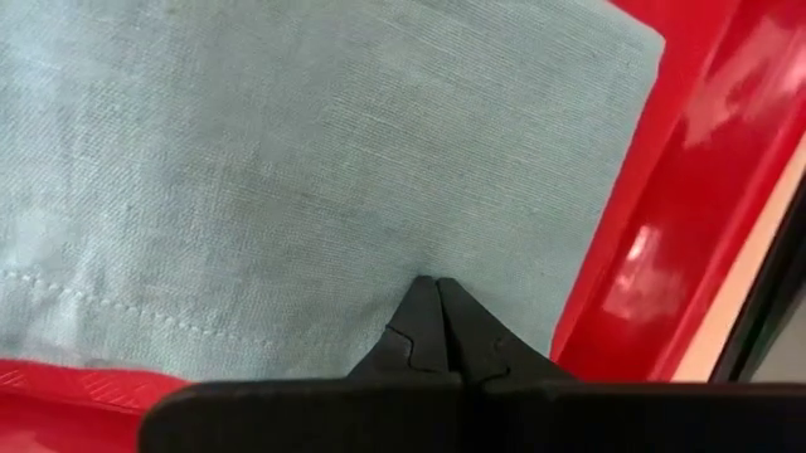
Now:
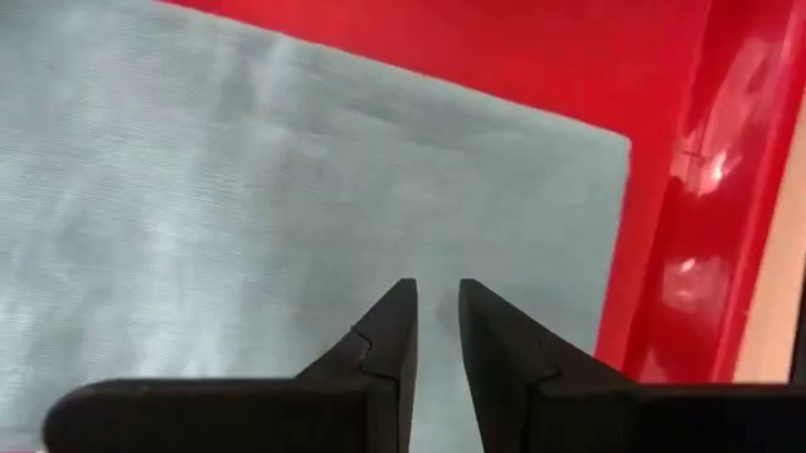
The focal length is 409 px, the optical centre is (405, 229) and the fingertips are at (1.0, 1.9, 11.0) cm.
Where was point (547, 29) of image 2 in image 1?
out of view
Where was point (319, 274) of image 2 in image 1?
[270, 156]
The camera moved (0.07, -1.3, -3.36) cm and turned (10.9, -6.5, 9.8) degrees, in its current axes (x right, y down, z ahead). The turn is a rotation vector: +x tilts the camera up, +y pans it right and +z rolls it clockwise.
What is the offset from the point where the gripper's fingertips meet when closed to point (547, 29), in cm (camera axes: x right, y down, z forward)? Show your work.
In image 1: out of view, so can't triangulate
Depth by eye ≈ 13.2 cm
Right of the camera = (x - centre x) × depth / focal length = (547 - 405) × 13.2 / 409 = 4.6 cm
Down from the camera = (y - centre y) × depth / focal length = (29 - 229) × 13.2 / 409 = -6.5 cm
Offset = (right, down, depth) - fingertips = (4.6, -6.5, 13.2) - (1.0, 1.9, 11.0) = (3.6, -8.4, 2.2) cm
Between the fingers? no
